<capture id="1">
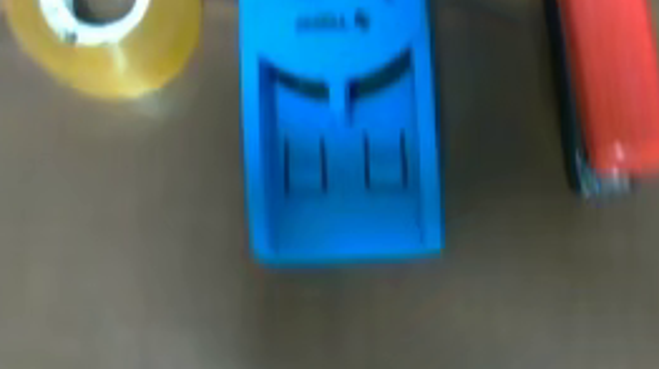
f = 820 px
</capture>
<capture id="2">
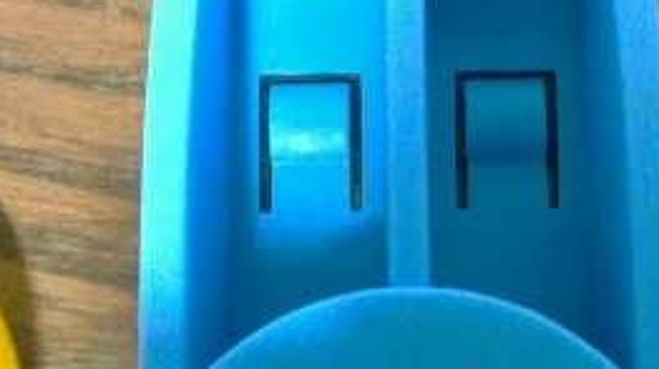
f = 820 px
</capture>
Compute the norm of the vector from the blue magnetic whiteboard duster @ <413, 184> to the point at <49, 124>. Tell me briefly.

Approximately 2.0 inches.

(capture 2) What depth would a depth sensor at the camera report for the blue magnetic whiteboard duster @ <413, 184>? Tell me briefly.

Around 3.3 inches.

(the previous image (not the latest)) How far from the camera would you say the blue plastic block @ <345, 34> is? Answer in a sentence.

The blue plastic block @ <345, 34> sits about 8.7 inches away.

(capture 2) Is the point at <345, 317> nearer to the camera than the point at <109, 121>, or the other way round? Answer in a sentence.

Pretty sure it's the point at <345, 317>.

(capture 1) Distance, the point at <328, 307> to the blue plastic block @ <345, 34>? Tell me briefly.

Close to 3.0 inches.

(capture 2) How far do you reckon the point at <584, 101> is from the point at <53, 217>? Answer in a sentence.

It's about 2.6 inches.

